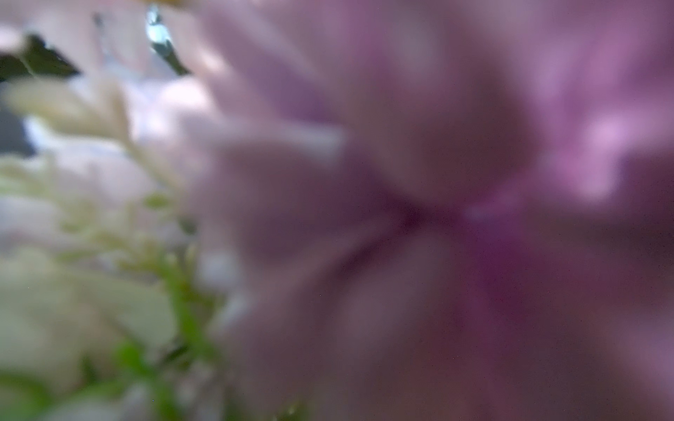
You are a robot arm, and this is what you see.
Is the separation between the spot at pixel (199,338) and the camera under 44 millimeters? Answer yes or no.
no

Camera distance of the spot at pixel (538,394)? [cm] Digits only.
5.2

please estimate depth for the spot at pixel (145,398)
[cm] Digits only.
6.0

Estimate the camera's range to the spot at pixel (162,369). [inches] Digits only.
2.5

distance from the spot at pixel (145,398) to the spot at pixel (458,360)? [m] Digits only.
0.080

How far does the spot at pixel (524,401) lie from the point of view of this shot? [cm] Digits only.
5.3

